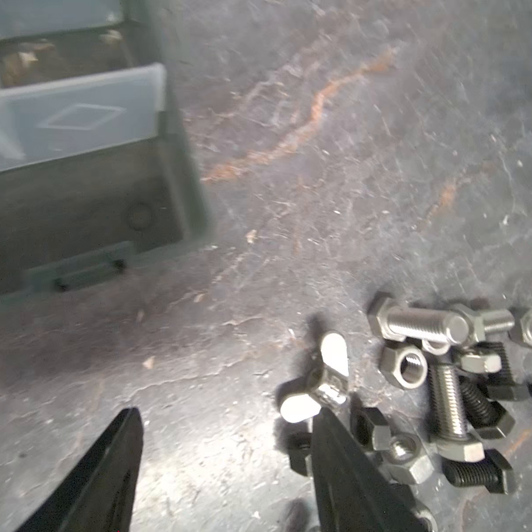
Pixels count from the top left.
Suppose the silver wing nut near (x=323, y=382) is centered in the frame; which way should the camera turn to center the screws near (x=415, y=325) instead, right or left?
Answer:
right
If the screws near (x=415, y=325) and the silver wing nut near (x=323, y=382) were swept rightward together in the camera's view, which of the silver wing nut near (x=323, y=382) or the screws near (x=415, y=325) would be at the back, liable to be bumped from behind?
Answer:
the silver wing nut
